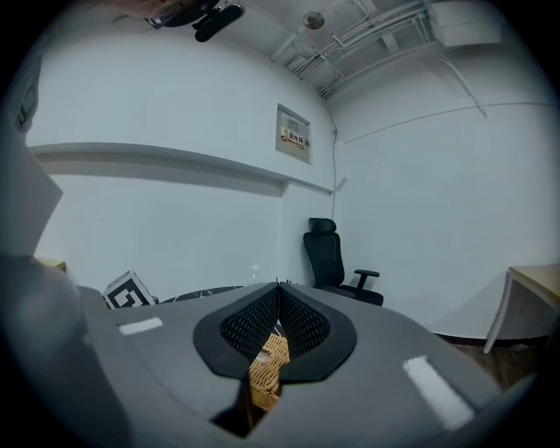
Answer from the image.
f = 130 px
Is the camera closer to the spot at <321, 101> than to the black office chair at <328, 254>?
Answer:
nope
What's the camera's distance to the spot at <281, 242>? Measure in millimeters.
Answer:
About 1148 millimeters.
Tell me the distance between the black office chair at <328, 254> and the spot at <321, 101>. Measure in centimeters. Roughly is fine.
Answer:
approx 195 centimeters
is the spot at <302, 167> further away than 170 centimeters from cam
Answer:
nope
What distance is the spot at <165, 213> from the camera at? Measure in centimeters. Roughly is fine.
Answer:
The depth is 66 centimeters.
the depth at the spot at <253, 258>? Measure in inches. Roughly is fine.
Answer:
That's 40 inches.
